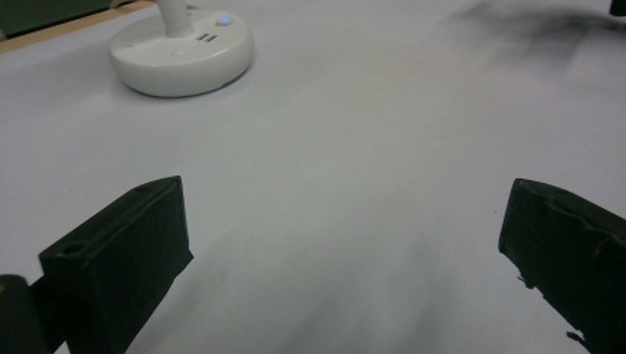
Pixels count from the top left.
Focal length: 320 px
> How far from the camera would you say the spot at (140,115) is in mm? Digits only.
241
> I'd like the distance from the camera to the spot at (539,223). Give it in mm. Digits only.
75
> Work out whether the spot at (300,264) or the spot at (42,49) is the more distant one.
spot at (42,49)
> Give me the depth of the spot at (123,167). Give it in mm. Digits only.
202
